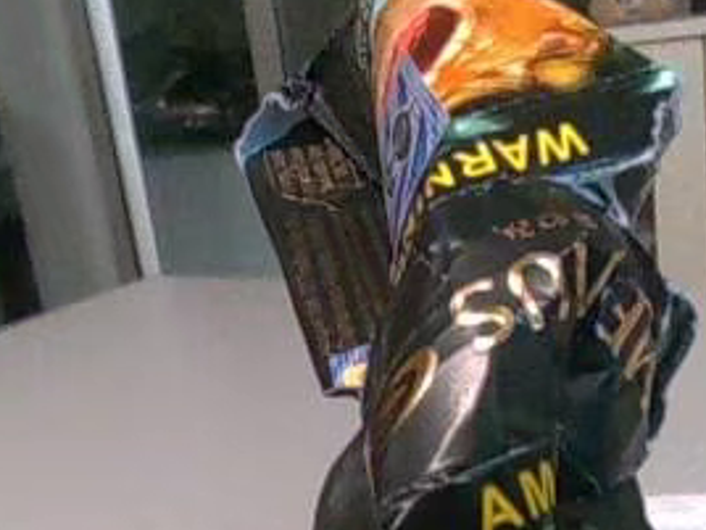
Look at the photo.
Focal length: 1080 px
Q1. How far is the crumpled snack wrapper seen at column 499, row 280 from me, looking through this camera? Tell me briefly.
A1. Looks like 7.1 centimetres.

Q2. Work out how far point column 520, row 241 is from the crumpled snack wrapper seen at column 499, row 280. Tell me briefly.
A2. Best guess: 0.4 centimetres.

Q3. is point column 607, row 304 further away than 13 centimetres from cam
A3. no

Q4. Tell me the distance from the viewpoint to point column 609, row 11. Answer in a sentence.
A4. It's 132.5 centimetres away.

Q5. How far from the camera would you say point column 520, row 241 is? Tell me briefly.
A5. Approximately 7.4 centimetres.

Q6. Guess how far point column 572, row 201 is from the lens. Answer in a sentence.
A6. That's 7.8 centimetres.

